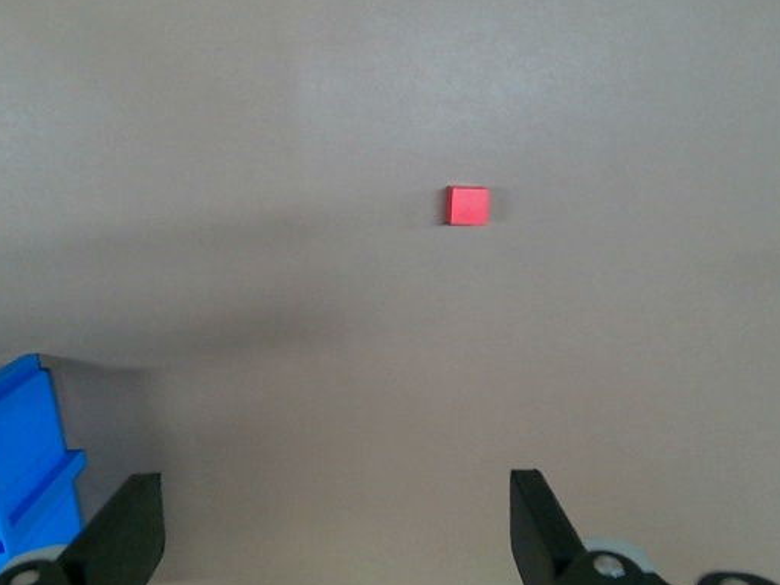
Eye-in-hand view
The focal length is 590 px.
In the photo, the small red cube at [469, 202] is found to the right of the gripper.
Ignoring sideways offset, the small red cube at [469, 202] is ahead of the fingertips along the gripper's pointing direction by 41.9 cm.
